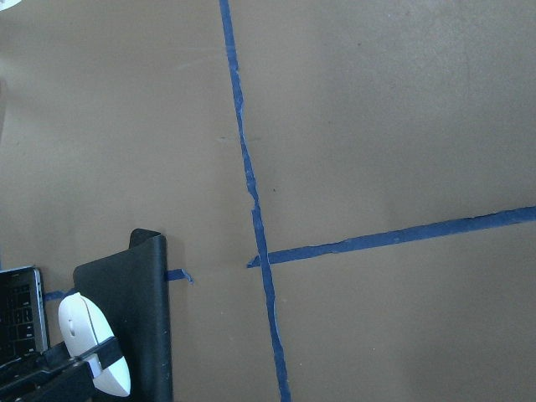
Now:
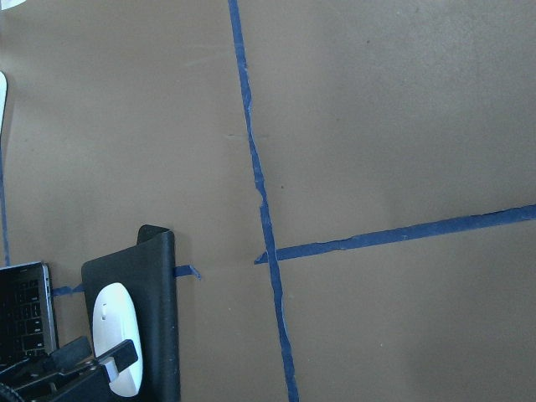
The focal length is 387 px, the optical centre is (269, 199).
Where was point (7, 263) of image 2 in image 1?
[0, 268]
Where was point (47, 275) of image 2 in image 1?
[38, 279]
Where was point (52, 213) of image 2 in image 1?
[44, 217]
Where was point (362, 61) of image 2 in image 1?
[353, 64]
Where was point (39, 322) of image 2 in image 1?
[31, 327]
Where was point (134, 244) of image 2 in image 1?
[126, 248]
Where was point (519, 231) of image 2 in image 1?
[510, 234]
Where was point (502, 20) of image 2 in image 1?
[492, 23]
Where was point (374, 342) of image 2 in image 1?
[367, 345]
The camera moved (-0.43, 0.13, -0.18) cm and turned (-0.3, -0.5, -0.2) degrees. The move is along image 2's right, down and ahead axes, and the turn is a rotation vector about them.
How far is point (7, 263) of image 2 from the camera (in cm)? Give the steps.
Same point in image 1: (0, 268)
Lens distortion: small
Corrected for the turn = (0, 268) rotated by (0.3, 0.5, 0.2) degrees = (5, 265)
Parallax in x = 5 - 7 = -2 px, too small to triangulate
Estimated depth: about 51.8 cm
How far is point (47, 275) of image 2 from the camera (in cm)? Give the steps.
Same point in image 1: (38, 279)
Lens distortion: small
Corrected for the turn = (38, 279) rotated by (0.3, 0.5, 0.2) degrees = (43, 276)
Parallax in x = 43 - 47 = -4 px, too small to triangulate
Estimated depth: about 47.0 cm
